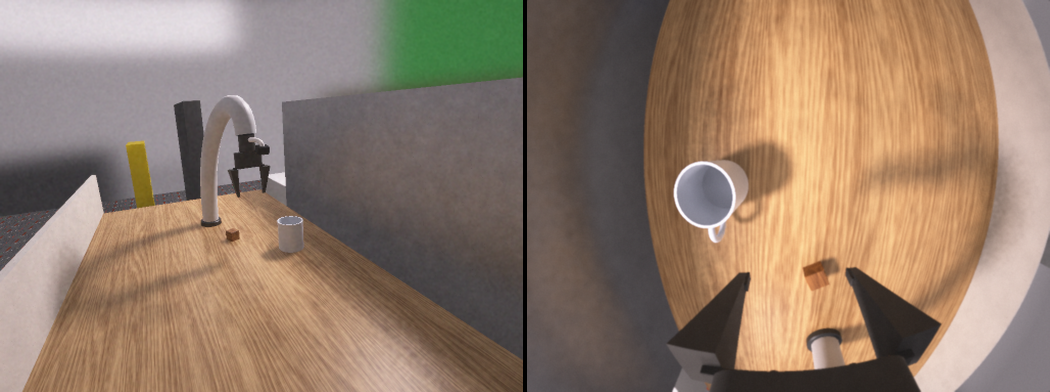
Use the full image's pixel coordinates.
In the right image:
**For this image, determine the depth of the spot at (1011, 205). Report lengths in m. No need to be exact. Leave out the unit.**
0.30

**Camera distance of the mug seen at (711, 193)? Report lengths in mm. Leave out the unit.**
340

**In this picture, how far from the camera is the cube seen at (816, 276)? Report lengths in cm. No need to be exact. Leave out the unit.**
34

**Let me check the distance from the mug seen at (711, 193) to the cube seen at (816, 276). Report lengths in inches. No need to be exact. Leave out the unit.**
9

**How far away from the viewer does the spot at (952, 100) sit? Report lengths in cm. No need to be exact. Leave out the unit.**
32

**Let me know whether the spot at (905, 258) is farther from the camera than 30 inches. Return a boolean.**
false

